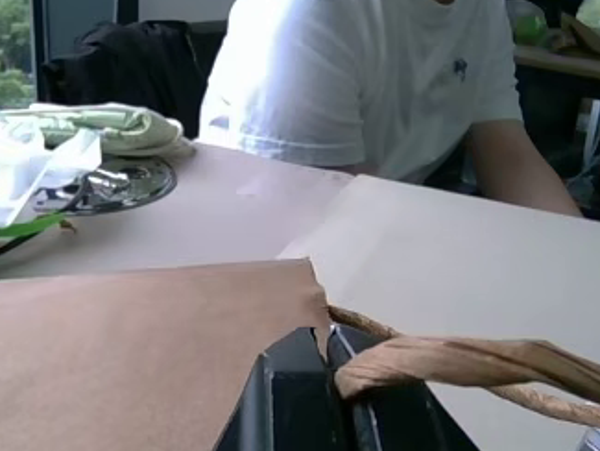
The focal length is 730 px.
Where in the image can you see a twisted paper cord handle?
(564, 377)

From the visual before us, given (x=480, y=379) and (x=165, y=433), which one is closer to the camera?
(x=480, y=379)

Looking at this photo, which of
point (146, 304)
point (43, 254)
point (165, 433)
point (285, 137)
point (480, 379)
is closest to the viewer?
point (480, 379)

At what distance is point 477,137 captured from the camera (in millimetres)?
968

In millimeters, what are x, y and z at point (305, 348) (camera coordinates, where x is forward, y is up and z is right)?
(81, -14, 1)

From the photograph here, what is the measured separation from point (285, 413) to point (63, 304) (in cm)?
13.8

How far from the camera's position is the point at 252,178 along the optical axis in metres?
0.708

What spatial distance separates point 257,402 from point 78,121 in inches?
25.80

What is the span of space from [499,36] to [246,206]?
502 millimetres

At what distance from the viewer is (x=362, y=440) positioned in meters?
0.068

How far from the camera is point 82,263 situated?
0.503 metres

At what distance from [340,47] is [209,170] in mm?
243

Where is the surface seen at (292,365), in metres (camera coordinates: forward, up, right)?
(0.076, -0.015, -0.001)

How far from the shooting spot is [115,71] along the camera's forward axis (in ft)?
3.060

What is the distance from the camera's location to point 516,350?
0.244ft

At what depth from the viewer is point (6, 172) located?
1.875ft

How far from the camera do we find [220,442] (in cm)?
7.1

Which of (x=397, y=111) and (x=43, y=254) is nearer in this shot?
(x=43, y=254)
